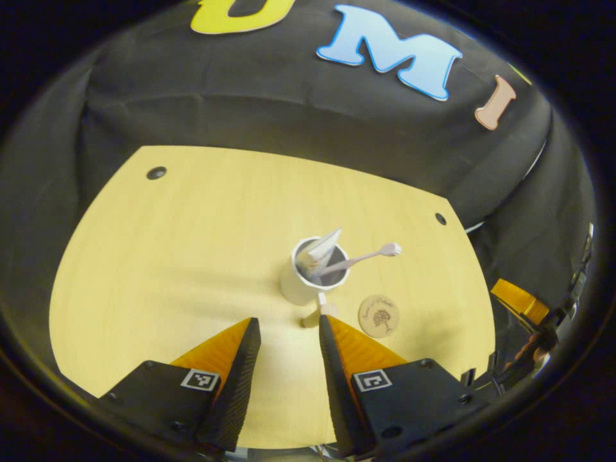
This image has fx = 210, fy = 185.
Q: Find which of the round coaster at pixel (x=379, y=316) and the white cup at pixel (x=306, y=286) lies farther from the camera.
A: The round coaster, by depth.
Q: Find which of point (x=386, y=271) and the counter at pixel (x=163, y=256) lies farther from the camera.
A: Point (x=386, y=271), by depth.
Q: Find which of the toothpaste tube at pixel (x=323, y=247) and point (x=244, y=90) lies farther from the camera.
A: Point (x=244, y=90), by depth.
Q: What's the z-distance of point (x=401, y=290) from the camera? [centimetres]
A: The camera is 39.8 centimetres from point (x=401, y=290).
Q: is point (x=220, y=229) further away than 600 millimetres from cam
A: no
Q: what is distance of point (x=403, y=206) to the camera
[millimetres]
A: About 595 millimetres.
